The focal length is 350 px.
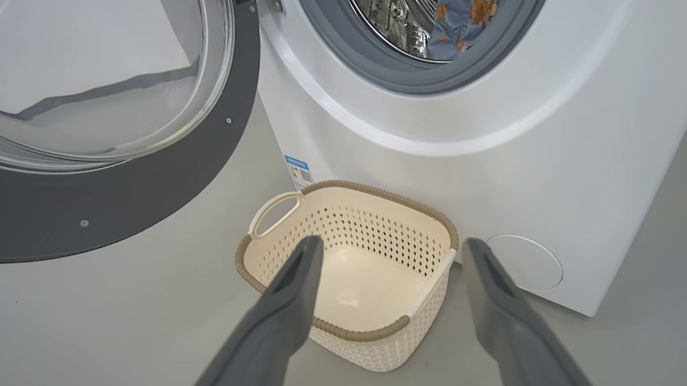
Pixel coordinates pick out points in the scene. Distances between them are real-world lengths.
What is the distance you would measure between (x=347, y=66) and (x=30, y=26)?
32.1 centimetres

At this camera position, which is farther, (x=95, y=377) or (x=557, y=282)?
(x=95, y=377)

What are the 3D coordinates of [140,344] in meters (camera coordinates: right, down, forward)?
(-0.319, 0.240, 0.581)

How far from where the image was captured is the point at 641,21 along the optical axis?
0.224 meters

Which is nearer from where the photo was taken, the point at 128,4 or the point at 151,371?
the point at 128,4

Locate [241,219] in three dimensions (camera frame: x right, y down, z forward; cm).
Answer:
(-21.7, 5.7, 77.9)

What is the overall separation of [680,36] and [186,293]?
2.386 feet

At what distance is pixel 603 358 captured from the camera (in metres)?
0.396

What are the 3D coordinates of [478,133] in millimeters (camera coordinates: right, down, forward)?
(156, -68, 387)

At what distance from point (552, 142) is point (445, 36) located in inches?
9.84

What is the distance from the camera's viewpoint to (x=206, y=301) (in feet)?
2.037

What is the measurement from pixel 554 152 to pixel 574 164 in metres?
0.022

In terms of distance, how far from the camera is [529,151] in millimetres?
343

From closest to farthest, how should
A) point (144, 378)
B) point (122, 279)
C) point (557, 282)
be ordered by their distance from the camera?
point (557, 282) → point (144, 378) → point (122, 279)

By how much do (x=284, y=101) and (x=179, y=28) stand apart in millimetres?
190

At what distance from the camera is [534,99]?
0.322 m

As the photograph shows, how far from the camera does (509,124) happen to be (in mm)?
354

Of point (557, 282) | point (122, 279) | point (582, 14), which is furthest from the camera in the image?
point (122, 279)

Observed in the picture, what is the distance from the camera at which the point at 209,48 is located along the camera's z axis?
1.432ft

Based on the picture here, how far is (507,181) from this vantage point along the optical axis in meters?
0.381

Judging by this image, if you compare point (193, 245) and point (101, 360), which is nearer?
point (101, 360)

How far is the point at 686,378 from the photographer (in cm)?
35.6

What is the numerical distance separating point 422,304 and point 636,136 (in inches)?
10.01
